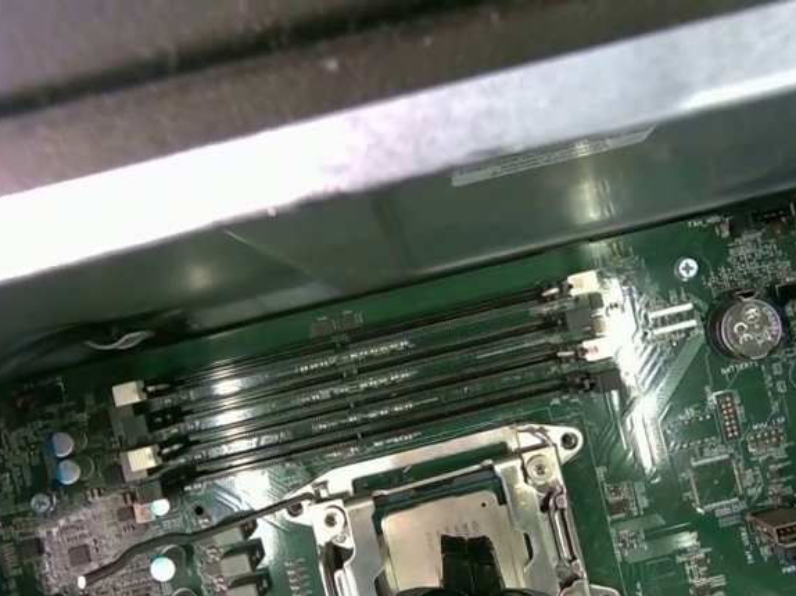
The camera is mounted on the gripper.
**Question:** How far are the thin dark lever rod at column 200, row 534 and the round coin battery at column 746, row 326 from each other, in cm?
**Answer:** Approximately 19.3 cm.

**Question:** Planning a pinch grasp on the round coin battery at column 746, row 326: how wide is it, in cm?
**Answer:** Roughly 2.4 cm.

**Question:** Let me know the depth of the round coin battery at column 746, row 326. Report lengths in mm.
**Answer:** The round coin battery at column 746, row 326 sits about 179 mm away.

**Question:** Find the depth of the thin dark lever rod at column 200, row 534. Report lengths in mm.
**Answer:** Roughly 181 mm from the viewpoint.

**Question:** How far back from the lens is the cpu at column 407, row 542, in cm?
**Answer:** I'd say 17.6 cm.

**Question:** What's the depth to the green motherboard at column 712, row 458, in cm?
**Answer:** 18.4 cm from the camera.

